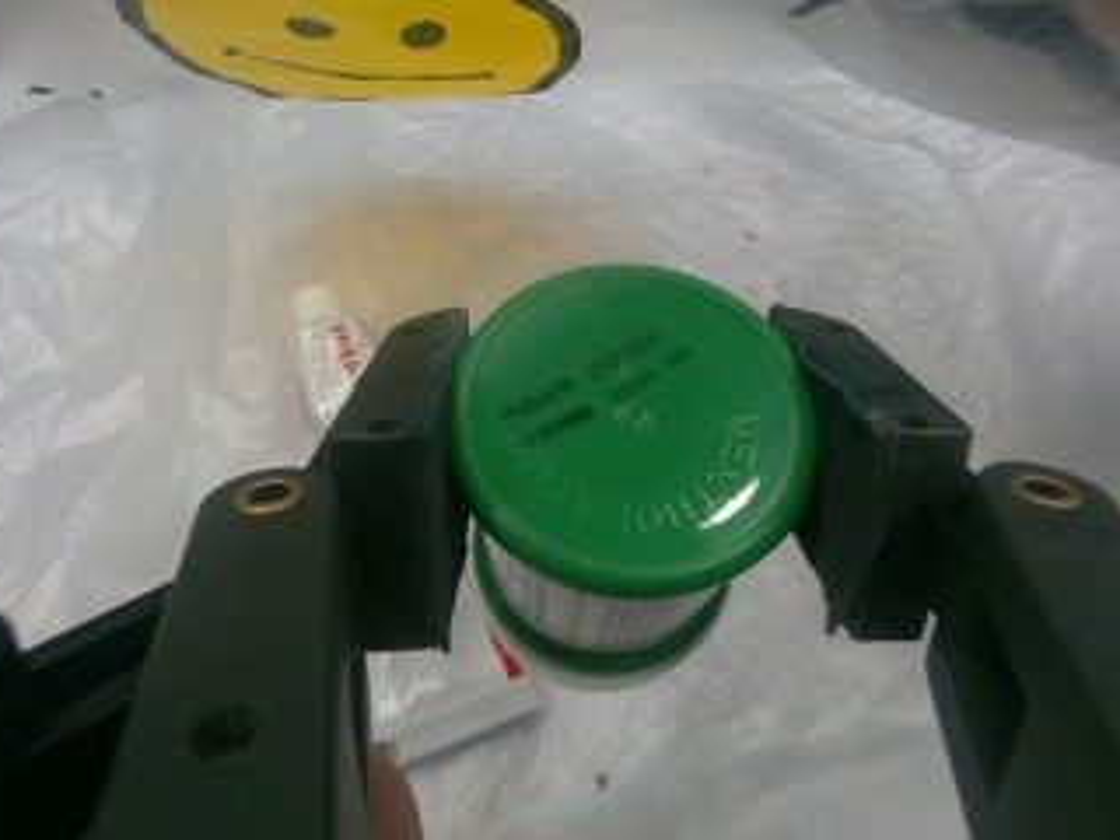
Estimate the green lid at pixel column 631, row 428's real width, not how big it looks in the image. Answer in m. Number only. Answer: 0.035
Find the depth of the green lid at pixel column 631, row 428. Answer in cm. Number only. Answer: 7.5
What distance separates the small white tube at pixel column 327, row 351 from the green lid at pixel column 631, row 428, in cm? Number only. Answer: 14.7
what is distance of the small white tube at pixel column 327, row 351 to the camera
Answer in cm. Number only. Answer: 20.2
